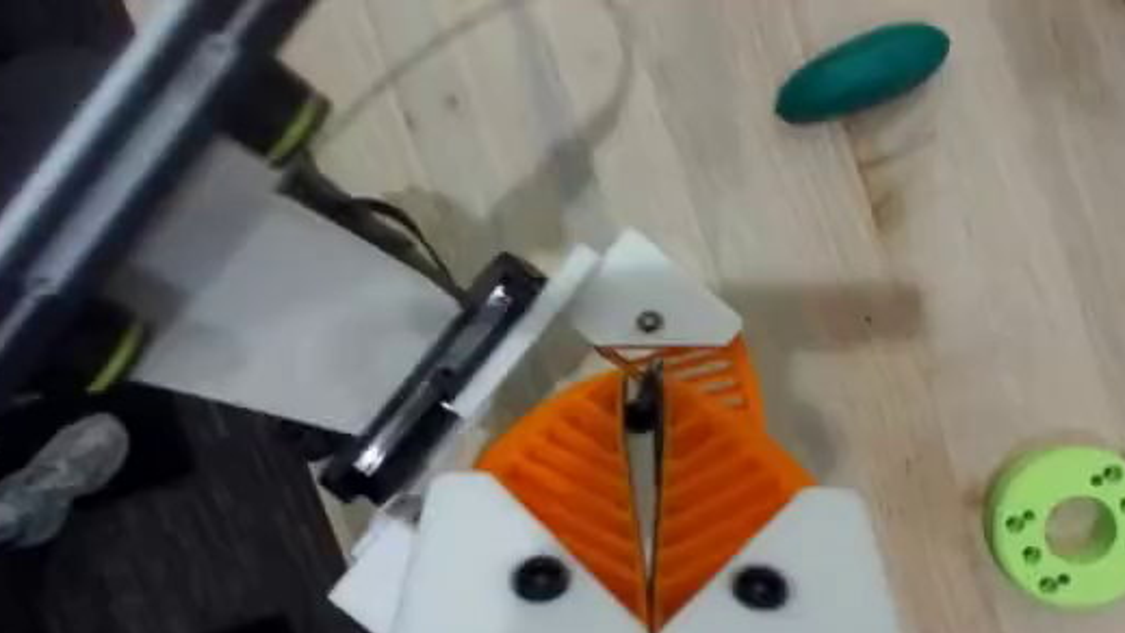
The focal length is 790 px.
teleop here, will the vegetable fit between the pads at 0.051 metres open?
A: Yes
B: No
A
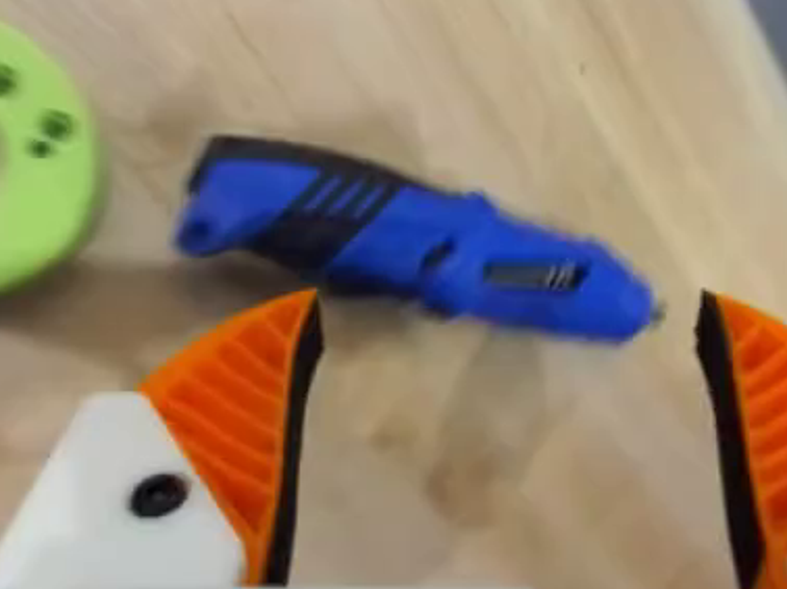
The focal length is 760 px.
teleop here, will the screwdriver fit between the pads at 0.072 metres open?
A: Yes
B: No
A
